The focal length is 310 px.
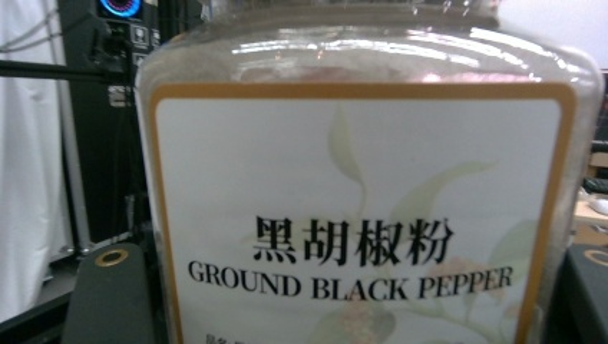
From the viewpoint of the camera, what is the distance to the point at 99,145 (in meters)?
1.68

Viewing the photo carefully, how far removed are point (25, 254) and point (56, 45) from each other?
3.166 feet

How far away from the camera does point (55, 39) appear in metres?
1.45

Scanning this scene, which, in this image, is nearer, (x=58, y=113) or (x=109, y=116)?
(x=58, y=113)

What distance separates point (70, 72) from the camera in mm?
915

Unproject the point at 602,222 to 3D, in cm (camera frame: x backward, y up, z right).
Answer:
(-98.7, -16.4, 95.3)

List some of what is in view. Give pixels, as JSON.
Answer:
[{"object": "jar", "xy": [366, 194]}]

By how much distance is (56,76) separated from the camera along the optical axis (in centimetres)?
88.6

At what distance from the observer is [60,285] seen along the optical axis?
157.4 centimetres

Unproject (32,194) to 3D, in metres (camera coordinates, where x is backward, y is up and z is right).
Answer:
(-1.343, -0.099, -1.178)

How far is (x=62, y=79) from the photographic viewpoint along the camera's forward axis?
0.90 m

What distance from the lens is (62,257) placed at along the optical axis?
162.2 cm

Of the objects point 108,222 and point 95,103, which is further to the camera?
point 108,222

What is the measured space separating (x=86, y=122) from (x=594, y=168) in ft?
9.54

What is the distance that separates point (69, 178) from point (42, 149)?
0.842 feet

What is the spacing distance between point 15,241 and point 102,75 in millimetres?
902

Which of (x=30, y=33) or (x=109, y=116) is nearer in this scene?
(x=30, y=33)

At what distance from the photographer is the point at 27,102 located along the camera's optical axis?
1299 mm
